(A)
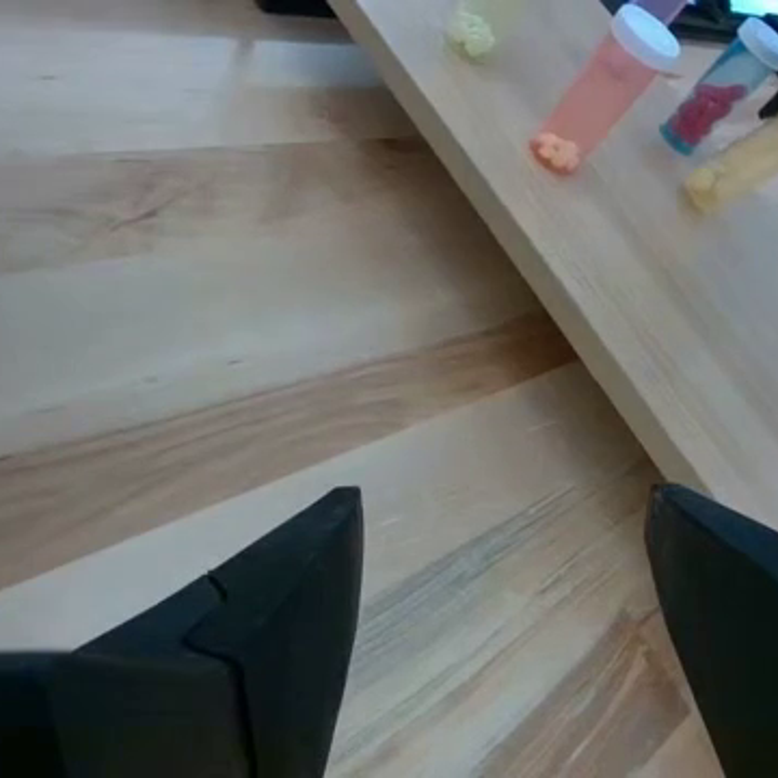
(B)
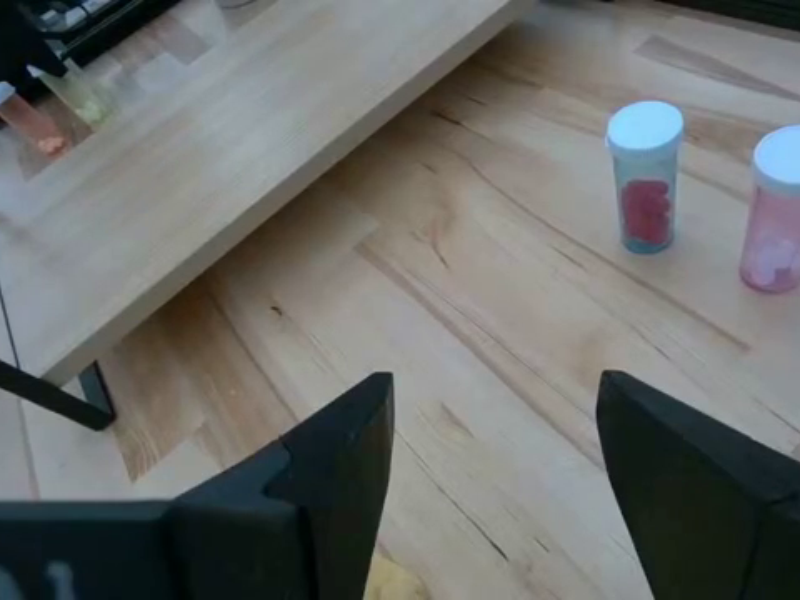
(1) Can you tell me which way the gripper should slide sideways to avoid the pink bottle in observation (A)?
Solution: Left.
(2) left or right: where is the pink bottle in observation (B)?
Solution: Right.
